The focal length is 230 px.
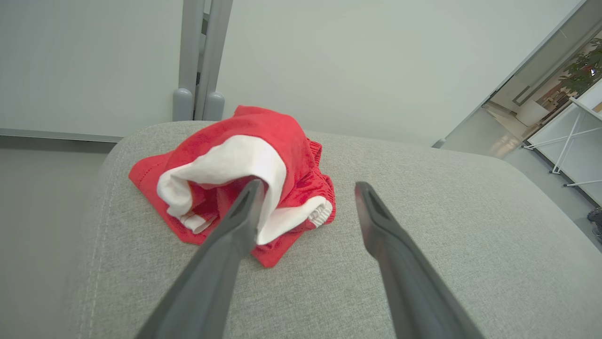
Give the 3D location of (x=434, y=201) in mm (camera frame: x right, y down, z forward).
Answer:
(209, 51, 359)

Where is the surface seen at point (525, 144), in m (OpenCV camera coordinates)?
(2.974, -0.312, 2.965)

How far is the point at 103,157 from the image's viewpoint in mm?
575

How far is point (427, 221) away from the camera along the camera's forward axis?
31.6cm

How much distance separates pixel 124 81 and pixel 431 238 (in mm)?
617

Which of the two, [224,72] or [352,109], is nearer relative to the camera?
[224,72]

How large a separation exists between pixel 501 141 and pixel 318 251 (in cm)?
353.4

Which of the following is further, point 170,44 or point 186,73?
point 186,73

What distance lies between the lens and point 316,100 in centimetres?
65.4

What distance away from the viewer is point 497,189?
1.656 ft

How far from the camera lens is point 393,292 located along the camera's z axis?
0.069m

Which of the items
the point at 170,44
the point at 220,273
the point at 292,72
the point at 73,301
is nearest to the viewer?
the point at 220,273

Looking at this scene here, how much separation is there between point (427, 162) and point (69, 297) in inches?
20.73

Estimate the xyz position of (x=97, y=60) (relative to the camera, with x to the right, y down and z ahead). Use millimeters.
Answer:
(-386, -204, 424)

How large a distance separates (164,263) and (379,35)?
62.8cm

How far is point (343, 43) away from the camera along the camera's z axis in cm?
55.0

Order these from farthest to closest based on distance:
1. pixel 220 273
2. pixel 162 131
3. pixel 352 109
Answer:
pixel 352 109 → pixel 162 131 → pixel 220 273

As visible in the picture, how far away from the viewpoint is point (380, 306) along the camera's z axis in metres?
0.207

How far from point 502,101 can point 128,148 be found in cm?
505.5

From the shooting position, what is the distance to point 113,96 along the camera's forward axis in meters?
0.481

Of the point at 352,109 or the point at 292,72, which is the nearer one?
the point at 292,72

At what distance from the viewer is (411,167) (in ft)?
1.351

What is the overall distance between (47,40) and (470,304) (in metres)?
0.739
